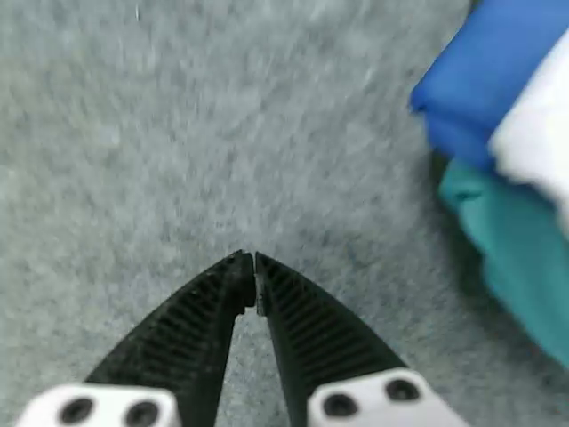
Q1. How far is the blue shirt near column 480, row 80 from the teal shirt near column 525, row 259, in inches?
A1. 2 inches

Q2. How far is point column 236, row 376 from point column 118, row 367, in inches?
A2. 4 inches

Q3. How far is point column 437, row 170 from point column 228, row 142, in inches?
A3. 4 inches

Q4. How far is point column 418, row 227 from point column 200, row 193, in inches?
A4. 4 inches

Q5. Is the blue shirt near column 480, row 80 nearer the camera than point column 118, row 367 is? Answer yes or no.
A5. No

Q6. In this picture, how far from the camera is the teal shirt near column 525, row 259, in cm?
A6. 13 centimeters

